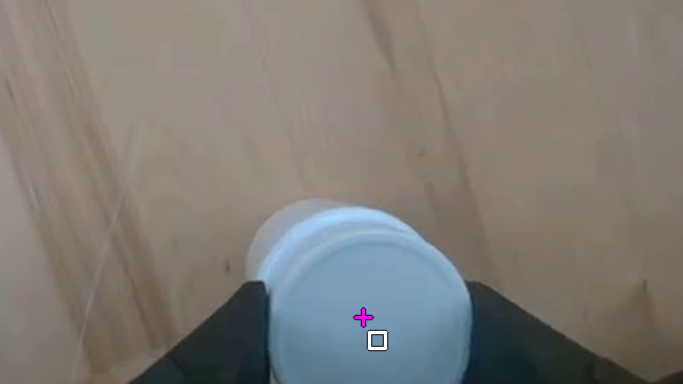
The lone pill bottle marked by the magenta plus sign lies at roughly four inches from the camera.
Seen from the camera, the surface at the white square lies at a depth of four inches.
